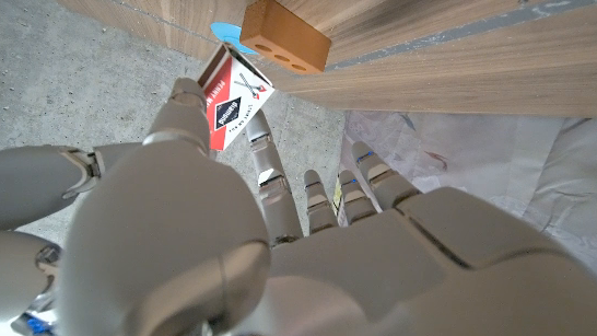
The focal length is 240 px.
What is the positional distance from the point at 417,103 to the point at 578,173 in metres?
0.234

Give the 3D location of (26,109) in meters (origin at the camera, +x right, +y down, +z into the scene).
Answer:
(-0.613, -0.120, 0.523)

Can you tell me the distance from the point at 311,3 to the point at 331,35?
0.061 metres

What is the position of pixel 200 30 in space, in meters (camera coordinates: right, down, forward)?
(-0.169, -0.217, 0.410)

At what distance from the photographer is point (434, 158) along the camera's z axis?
48.9cm

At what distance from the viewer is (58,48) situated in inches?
20.90

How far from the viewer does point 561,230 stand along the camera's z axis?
1.069 feet

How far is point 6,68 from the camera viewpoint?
19.64 inches

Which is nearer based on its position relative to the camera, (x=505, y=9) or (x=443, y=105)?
(x=505, y=9)

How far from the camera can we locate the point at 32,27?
0.506 metres

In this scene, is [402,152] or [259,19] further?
[402,152]

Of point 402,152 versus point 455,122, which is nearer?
point 455,122

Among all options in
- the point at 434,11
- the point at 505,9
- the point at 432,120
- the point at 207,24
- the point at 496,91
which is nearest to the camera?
the point at 505,9

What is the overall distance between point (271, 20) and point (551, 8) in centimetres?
22.1

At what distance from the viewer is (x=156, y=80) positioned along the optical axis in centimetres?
62.1

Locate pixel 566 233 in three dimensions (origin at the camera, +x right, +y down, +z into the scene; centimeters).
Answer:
(33.7, 7.6, 32.1)

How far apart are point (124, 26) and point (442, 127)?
70.9cm

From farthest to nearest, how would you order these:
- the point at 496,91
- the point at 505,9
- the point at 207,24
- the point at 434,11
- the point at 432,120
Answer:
the point at 432,120, the point at 207,24, the point at 496,91, the point at 434,11, the point at 505,9

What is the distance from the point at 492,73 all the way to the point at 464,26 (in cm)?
10.3

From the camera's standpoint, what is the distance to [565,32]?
0.619 feet

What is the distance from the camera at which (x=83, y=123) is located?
57.1 cm

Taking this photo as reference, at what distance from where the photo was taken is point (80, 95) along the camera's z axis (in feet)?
1.840

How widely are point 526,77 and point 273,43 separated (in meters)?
0.272
